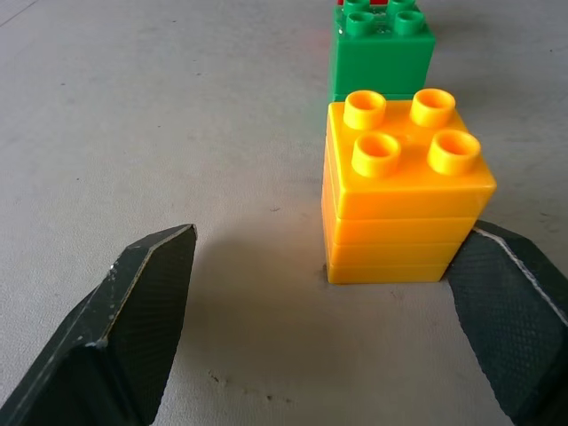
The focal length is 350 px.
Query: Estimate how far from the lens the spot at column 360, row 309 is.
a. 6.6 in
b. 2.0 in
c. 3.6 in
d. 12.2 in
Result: c
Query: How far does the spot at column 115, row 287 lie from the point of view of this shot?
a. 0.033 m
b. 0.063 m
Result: b
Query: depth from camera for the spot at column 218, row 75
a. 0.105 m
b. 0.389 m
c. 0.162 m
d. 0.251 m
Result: c
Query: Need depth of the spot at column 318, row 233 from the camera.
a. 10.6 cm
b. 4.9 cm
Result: a
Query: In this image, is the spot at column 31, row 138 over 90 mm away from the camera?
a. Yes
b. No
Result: a
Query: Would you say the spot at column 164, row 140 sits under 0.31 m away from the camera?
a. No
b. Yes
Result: b
